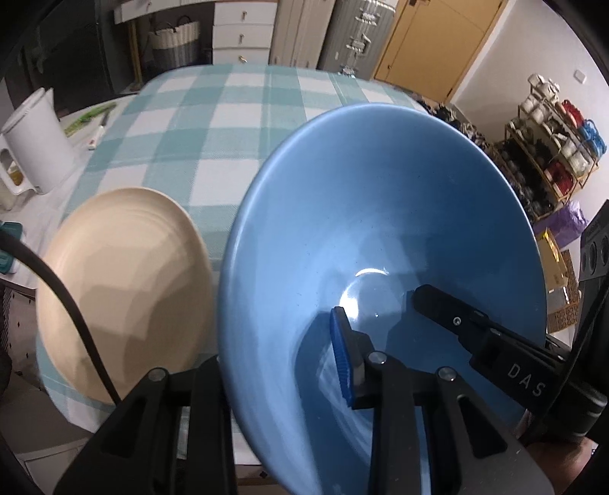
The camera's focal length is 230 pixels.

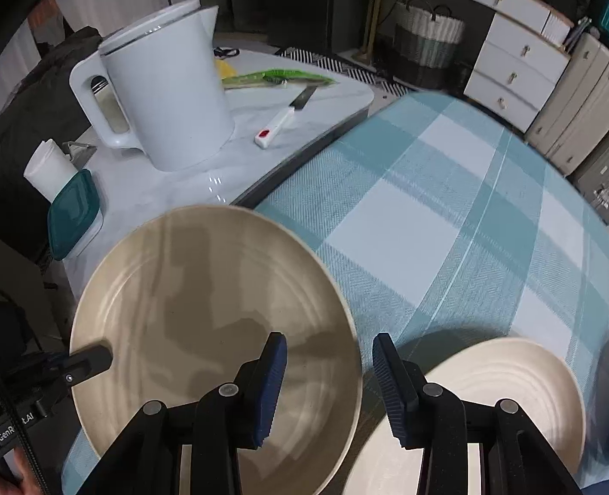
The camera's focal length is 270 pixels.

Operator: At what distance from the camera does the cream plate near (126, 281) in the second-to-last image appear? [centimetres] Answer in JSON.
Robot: {"result_cm": 17.6}
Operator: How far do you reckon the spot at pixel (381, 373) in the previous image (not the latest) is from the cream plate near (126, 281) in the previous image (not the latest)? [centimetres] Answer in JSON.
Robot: {"result_cm": 22.3}
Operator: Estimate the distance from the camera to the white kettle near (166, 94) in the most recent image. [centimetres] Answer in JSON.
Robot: {"result_cm": 24.0}
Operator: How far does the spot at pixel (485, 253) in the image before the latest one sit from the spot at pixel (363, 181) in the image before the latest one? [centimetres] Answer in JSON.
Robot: {"result_cm": 9.7}
